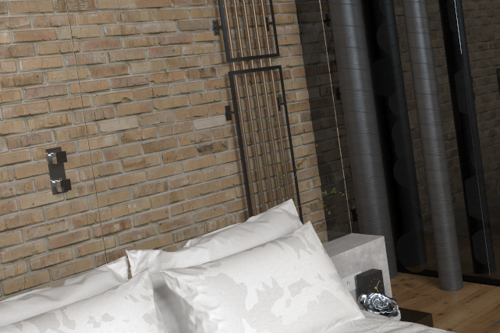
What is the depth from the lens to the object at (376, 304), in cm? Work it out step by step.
Edge pixels: (358, 298), (399, 310)
Actual span across the view ≈ 18.4 cm
Span in the image = √((399 − 358)² + (310 − 298)²) = 43 px
Focal length ≈ 690 px
Depth = focal length × actual span / span in the image = 690 × 18.4 / 43 = 295.3 cm
